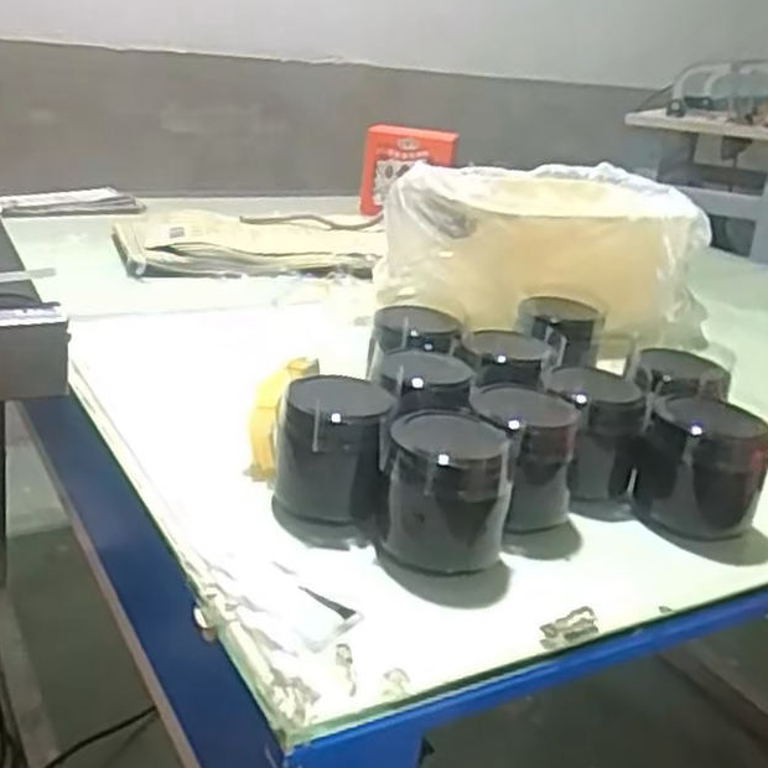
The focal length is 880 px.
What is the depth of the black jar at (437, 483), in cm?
48.1
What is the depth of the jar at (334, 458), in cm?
51.3
